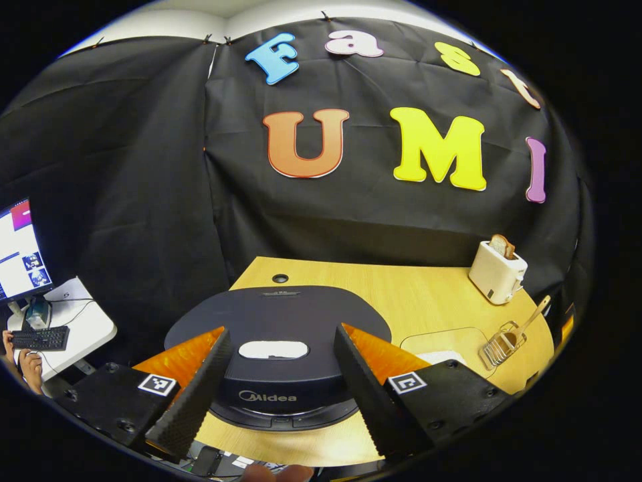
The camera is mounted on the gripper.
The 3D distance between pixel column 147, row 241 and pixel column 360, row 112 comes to 929 millimetres.
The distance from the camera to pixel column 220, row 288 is 947 millimetres.
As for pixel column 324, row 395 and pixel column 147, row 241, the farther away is pixel column 147, row 241.
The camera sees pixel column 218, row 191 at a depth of 784 millimetres.
